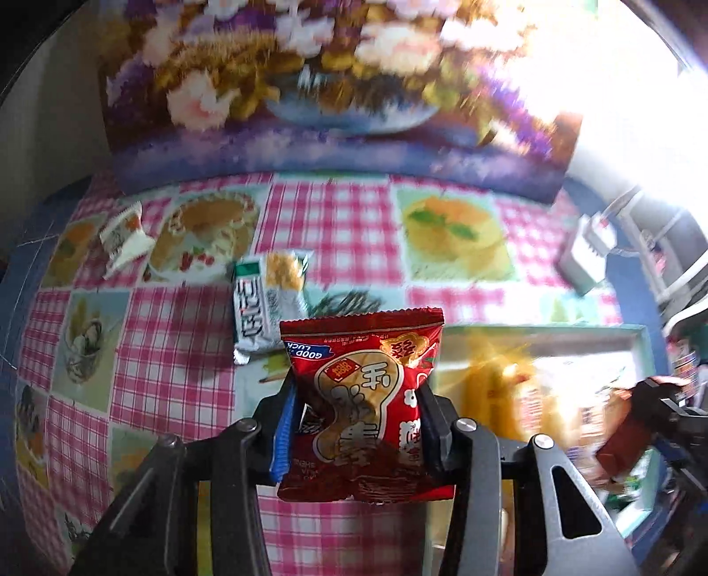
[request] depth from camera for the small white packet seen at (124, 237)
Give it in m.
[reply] 0.196 m
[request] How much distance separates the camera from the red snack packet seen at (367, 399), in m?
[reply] 0.087 m
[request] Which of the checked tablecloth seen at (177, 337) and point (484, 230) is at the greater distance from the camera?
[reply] Point (484, 230)
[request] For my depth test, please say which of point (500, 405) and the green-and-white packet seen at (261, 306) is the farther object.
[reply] The green-and-white packet seen at (261, 306)
